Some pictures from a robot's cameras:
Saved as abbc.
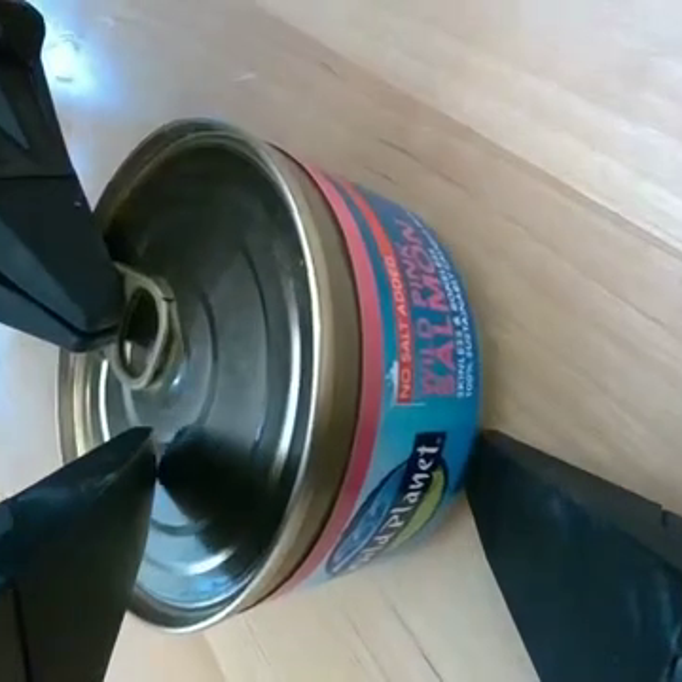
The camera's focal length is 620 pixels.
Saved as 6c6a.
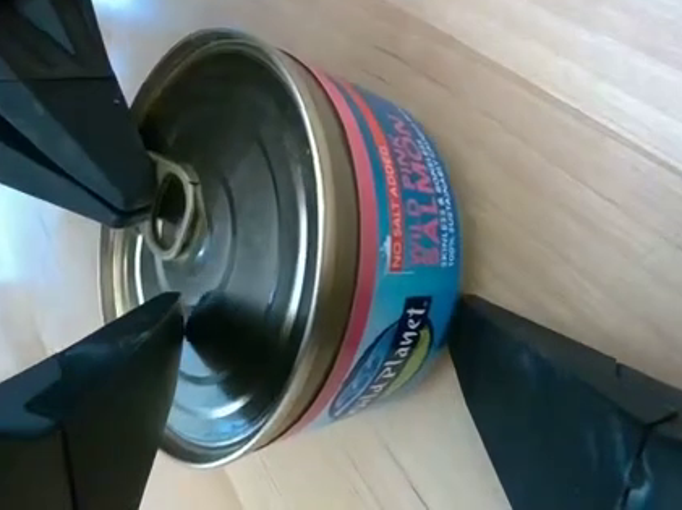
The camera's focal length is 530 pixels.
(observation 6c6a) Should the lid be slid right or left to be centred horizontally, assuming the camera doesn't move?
right
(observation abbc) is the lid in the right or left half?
left
